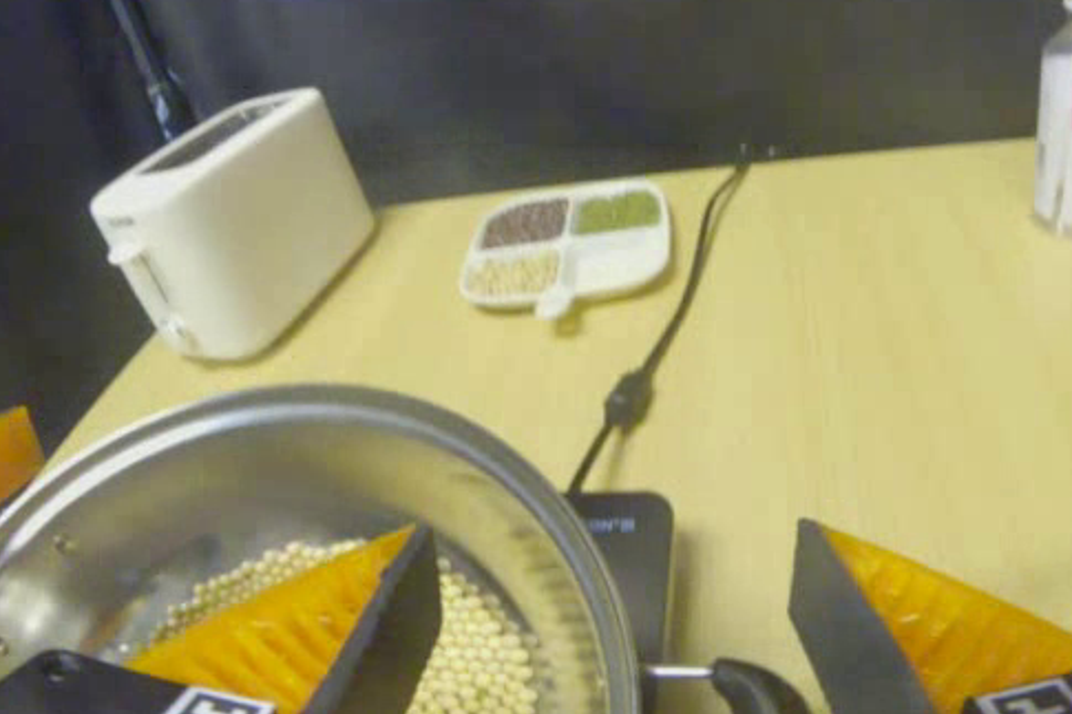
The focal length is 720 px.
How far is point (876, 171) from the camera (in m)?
0.589
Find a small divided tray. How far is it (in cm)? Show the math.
Position in the image: (595, 228)
Edges: (465, 262), (670, 228)
Size in the image = √((670 - 465)² + (262 - 228)²) = 208 px
Real size ≈ 15.8 cm
Depth = focal length × real size / size in the image = 720 × 15.8 / 208 = 54.7 cm
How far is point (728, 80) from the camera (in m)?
0.611
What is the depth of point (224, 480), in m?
0.247
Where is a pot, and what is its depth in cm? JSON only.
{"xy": [270, 467], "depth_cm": 24.9}
